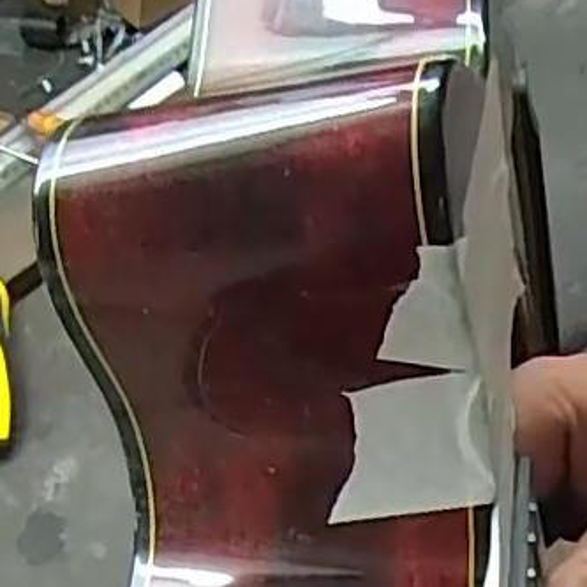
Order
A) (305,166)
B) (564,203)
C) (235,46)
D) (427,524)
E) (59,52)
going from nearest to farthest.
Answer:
(305,166)
(427,524)
(235,46)
(564,203)
(59,52)

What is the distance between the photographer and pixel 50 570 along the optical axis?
0.662m

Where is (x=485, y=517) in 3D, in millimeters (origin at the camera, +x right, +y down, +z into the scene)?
(46, 54, 245)

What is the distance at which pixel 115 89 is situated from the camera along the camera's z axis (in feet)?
2.812

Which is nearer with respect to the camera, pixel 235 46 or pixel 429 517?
pixel 429 517

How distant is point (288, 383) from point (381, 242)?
51 mm

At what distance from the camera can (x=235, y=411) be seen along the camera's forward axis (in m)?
0.255

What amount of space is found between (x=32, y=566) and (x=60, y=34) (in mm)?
485

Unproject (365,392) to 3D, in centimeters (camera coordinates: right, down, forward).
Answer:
(1.7, 2.3, 24.2)

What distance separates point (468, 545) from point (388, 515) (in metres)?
0.021

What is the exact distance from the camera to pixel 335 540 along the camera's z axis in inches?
10.06

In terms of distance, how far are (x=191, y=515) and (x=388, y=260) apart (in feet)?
0.323

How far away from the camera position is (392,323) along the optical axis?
0.226 metres

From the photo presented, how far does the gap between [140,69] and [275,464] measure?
642 mm

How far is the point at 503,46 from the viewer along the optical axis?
914 millimetres

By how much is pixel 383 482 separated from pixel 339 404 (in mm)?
23

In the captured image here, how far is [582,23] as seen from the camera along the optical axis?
3.072ft

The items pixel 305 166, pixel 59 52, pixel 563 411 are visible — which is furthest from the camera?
pixel 59 52

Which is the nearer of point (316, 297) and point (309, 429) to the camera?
point (316, 297)

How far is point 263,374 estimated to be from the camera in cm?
24.7

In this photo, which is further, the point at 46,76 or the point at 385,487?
the point at 46,76

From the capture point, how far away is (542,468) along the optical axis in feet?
0.944

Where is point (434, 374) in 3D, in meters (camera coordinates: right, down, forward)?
(0.032, 0.019, 0.235)
